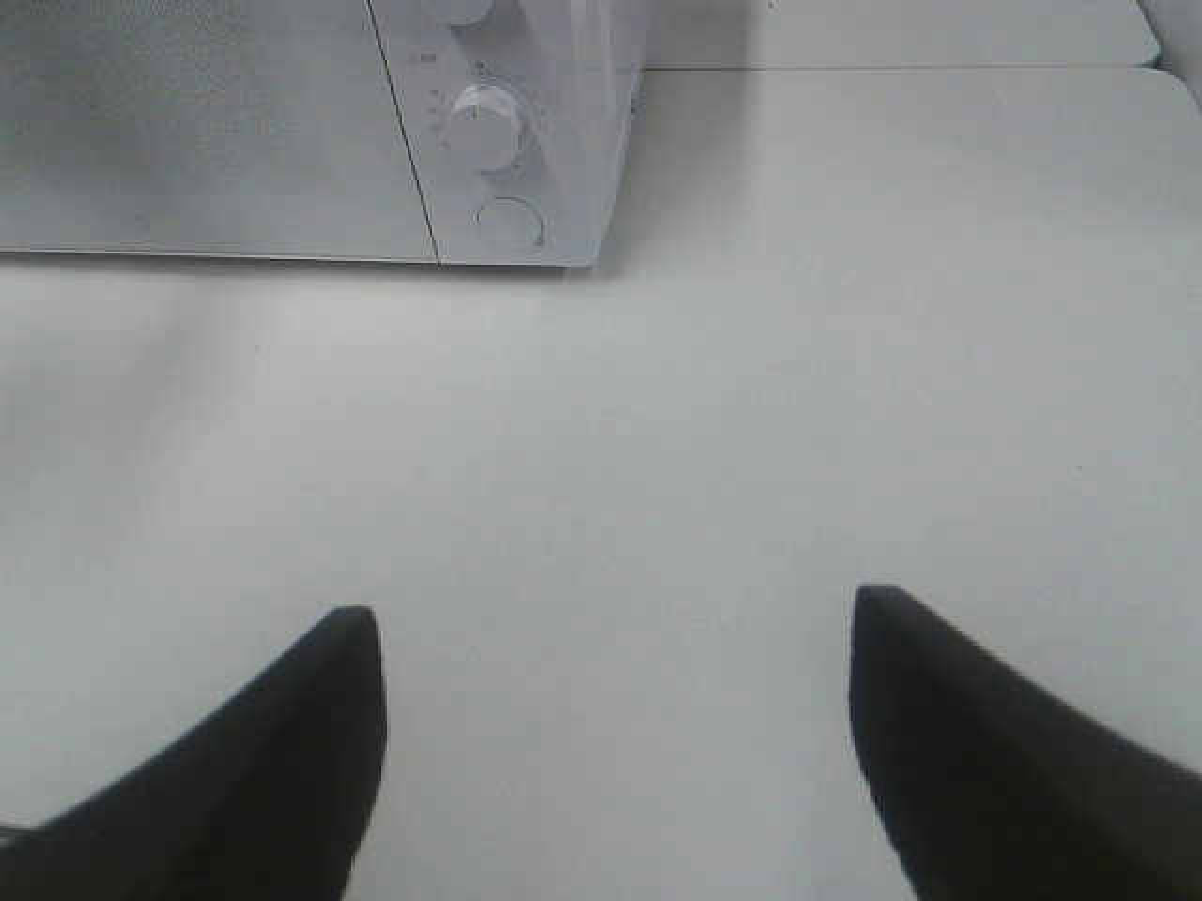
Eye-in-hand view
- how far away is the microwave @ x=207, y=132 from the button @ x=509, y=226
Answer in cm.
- Straight-line distance, the button @ x=509, y=226 to the microwave @ x=207, y=132: 15.8 centimetres.
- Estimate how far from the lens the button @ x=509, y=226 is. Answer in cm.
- The distance between the lens and the button @ x=509, y=226 is 50.1 centimetres.
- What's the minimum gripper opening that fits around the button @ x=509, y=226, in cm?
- To fit around the button @ x=509, y=226, the fingers should spread 3.4 centimetres.
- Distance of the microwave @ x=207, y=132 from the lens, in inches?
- The microwave @ x=207, y=132 is at a depth of 18.9 inches.
